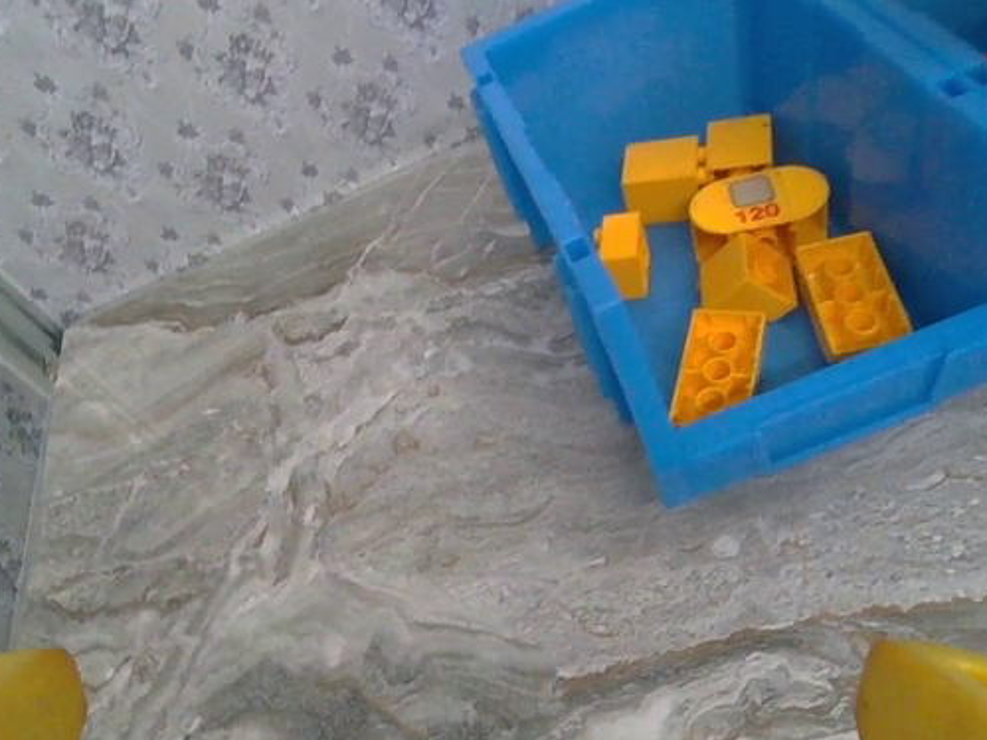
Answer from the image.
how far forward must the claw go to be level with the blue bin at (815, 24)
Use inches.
11.9
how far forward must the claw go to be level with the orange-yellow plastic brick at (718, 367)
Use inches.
9.8
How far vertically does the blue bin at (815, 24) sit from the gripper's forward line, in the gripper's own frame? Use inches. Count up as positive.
2.9
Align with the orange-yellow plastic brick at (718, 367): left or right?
right
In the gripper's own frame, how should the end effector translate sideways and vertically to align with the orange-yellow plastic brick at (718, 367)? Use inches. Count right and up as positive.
4.5, -2.6
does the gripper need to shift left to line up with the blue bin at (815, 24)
No
